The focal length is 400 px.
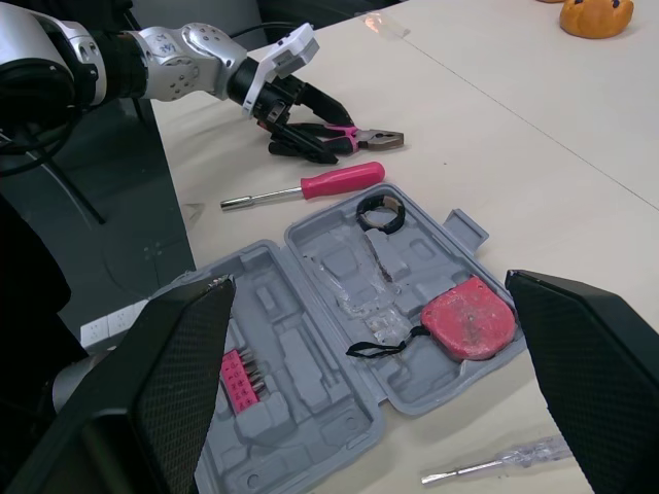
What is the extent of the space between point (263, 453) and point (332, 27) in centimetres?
69.9

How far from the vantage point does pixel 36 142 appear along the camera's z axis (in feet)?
1.06

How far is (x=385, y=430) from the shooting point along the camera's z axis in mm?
272

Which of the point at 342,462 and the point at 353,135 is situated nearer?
the point at 342,462

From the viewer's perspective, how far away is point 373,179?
42.3 cm

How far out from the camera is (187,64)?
407 mm

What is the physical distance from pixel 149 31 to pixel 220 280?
1.309 feet

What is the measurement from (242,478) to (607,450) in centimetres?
24.6

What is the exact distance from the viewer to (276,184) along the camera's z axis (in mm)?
452

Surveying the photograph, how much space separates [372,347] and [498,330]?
92 millimetres

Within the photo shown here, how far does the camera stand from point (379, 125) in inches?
19.56

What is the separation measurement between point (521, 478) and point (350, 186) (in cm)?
29.0

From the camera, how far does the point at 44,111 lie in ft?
1.03

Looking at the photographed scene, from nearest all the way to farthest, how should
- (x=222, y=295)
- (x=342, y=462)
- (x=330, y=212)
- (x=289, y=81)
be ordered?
(x=222, y=295), (x=342, y=462), (x=330, y=212), (x=289, y=81)

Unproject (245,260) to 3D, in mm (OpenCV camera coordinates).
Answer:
(-78, 12, 364)

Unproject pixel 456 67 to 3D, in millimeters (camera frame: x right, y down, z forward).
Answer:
(176, -255, 566)

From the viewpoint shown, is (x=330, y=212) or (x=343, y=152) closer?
(x=330, y=212)

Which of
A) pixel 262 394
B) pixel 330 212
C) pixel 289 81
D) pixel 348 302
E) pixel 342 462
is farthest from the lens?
pixel 289 81

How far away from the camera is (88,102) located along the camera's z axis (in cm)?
34.6

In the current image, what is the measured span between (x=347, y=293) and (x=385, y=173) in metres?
0.16

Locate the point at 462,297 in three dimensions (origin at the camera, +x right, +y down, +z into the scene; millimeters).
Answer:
(100, 39, 309)

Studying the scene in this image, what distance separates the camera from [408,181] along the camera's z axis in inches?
16.75

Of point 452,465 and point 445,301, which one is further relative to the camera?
point 445,301
